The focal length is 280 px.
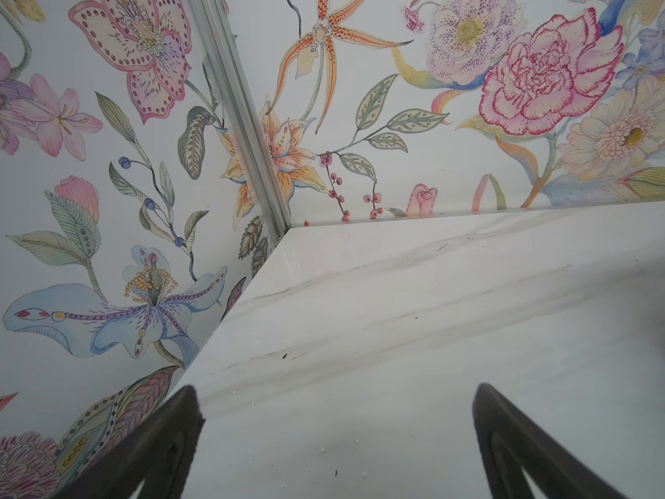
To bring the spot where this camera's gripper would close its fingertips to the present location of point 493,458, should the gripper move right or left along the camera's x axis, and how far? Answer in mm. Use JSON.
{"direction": "right", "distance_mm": 47}

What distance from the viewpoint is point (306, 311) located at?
0.335 metres

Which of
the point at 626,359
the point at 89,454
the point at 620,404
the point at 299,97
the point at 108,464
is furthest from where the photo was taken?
the point at 299,97

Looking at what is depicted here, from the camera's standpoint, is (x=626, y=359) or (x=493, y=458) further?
(x=626, y=359)

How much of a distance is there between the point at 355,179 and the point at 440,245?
19.3 centimetres

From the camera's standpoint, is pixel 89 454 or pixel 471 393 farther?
pixel 89 454

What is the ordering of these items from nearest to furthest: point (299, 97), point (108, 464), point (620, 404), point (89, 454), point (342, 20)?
point (108, 464)
point (620, 404)
point (89, 454)
point (342, 20)
point (299, 97)

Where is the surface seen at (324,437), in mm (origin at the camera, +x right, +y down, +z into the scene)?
(-6, 134, 217)

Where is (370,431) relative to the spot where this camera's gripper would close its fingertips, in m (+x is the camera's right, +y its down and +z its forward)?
(0.028, 0.079, 0.117)

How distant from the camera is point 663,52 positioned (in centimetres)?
32.3

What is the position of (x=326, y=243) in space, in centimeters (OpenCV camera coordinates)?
(-0.9, -1.0, 45.3)

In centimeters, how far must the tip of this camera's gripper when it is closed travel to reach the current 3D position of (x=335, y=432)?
14.8

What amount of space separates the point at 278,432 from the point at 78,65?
0.365m

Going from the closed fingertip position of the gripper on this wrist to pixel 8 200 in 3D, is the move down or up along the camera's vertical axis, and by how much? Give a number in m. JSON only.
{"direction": "up", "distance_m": 0.085}

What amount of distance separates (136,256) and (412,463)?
330mm

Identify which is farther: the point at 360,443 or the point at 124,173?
the point at 124,173

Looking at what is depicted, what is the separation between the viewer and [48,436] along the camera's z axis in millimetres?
245

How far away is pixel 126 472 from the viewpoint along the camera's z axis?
0.214ft

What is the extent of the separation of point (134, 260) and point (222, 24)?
0.345 m

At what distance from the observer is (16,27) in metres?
0.229

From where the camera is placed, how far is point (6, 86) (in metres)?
0.224

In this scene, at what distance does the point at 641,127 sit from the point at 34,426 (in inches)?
28.57

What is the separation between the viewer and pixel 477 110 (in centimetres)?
39.9

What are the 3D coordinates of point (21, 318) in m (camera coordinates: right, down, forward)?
(-0.253, 0.052, 0.233)

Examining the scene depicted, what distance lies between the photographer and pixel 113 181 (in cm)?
29.9

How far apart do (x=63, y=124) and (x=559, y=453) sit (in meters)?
0.389

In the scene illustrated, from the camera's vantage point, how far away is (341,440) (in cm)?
21.2
